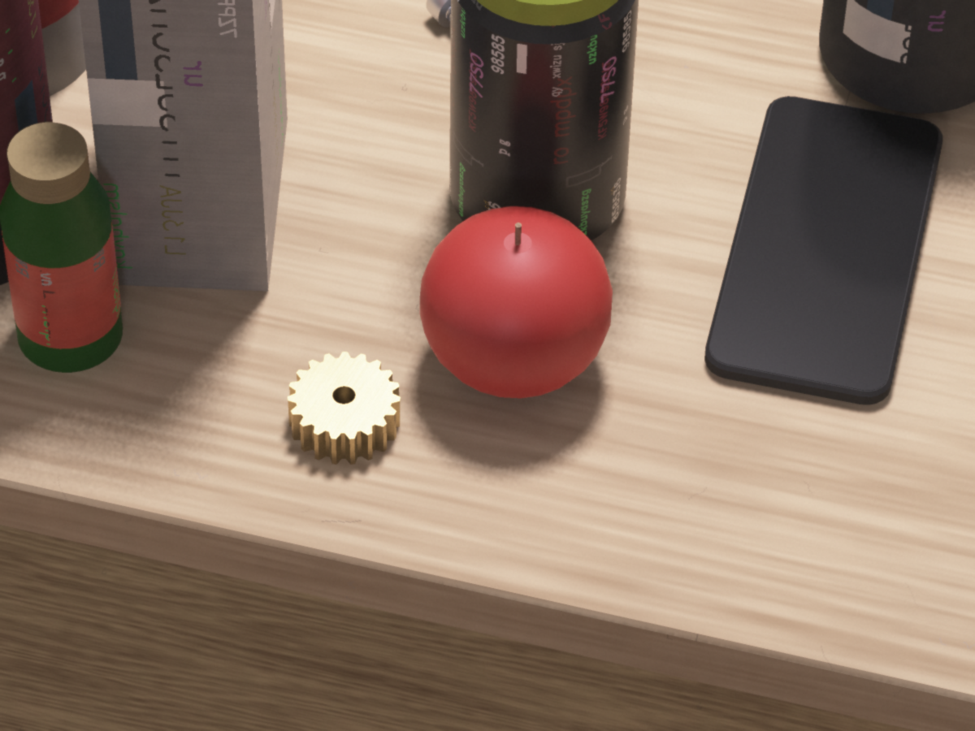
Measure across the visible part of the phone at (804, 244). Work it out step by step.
True size: about 7.5 cm
Opposite edges: (735, 230), (916, 268)
Apparent size = sqrt((916 - 735)^2 + (268 - 230)^2) = 185 px
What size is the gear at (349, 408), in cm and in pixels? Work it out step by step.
True size: about 4.3 cm
Opposite edges: (288, 408), (400, 408)
Apparent size = 400 - 288 = 112 px
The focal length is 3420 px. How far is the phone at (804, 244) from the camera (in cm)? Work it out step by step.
Depth = focal length * true size / apparent size = 3420 * 7.5 / 185 = 138.6 cm
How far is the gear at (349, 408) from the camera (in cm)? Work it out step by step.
Depth = focal length * true size / apparent size = 3420 * 4.3 / 112 = 131.3 cm
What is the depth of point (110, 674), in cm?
209.8
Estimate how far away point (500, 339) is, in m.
1.30
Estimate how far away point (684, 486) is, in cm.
132.2
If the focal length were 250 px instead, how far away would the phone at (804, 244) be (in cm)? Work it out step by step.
Depth = focal length * true size / apparent size = 250 * 7.5 / 185 = 10.1 cm
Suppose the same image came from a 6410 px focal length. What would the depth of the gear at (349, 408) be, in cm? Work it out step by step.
Depth = focal length * true size / apparent size = 6410 * 4.3 / 112 = 246.1 cm
